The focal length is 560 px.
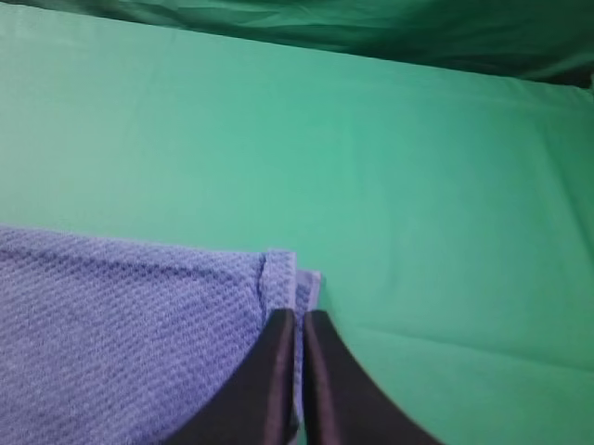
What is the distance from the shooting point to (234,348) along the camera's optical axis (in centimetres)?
43.2

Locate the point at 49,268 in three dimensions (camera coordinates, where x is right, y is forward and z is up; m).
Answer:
(-0.202, 0.483, -0.026)

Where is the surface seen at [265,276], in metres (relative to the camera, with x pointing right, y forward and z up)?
(-0.017, 0.458, -0.032)

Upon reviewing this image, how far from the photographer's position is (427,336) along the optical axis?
0.48m

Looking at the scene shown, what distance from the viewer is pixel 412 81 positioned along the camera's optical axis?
2.077ft

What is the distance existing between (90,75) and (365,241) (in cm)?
35.4

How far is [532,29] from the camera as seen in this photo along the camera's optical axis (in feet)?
2.03

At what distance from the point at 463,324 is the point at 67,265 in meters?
0.34

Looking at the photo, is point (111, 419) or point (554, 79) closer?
point (111, 419)

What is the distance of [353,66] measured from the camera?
2.106ft

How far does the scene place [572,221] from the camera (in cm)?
54.8

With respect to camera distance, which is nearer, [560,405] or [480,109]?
[560,405]

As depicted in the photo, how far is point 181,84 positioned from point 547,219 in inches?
15.81

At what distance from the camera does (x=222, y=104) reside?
0.61 meters

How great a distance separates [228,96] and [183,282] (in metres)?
0.24

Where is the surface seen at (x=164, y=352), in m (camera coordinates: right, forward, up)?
(-0.094, 0.434, -0.088)

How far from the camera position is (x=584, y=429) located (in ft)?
1.45

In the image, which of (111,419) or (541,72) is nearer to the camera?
(111,419)

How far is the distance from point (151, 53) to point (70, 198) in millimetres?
207

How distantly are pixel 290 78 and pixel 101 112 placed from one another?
0.21 m

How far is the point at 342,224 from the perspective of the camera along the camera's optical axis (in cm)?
53.7
